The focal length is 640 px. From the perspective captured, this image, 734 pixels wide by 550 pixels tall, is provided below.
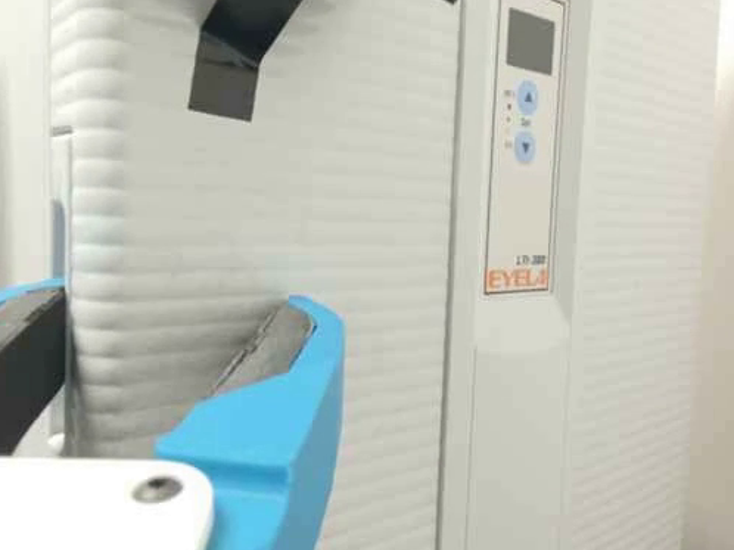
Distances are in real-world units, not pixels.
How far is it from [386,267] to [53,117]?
0.294 ft

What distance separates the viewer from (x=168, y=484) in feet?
0.23

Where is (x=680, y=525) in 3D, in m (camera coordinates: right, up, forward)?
(0.132, -0.106, 0.279)

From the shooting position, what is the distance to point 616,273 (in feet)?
0.78

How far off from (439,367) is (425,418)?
0.01 metres

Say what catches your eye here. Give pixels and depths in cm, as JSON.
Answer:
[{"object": "door", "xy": [332, 180], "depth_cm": 16.5}]

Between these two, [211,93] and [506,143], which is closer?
[211,93]

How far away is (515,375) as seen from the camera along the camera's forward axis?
20.9 centimetres

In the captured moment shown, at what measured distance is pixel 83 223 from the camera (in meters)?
0.14

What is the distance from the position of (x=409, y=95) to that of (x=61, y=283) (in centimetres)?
10.0

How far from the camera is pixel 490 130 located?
195 millimetres

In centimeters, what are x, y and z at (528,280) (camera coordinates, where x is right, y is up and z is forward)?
(5.3, -0.2, 21.0)

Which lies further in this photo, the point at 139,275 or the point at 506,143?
the point at 506,143

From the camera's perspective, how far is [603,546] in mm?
246

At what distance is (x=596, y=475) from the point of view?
0.786ft

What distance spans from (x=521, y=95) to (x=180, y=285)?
121 millimetres

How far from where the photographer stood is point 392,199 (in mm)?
176
